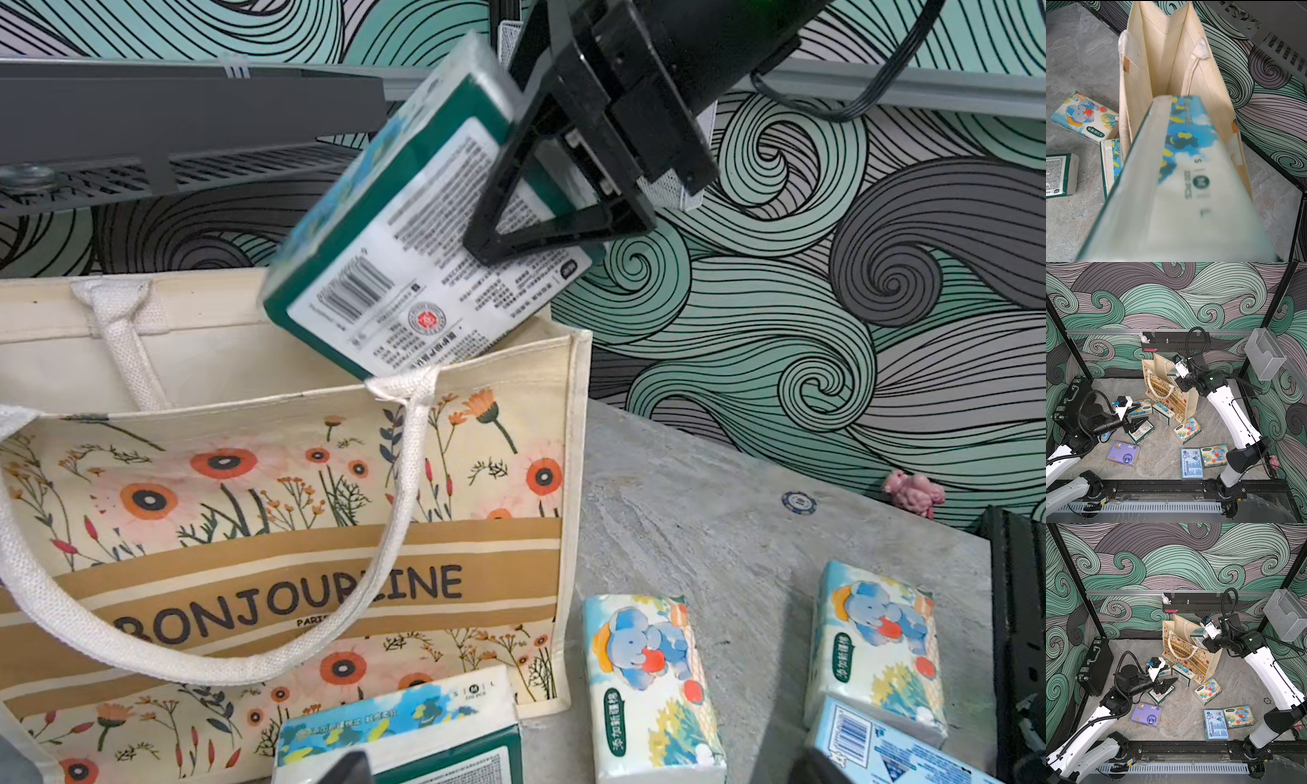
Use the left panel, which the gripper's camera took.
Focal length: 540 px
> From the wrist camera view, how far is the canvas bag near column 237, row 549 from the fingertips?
The gap between the jaw tips and the canvas bag near column 237, row 549 is about 31.9 centimeters.
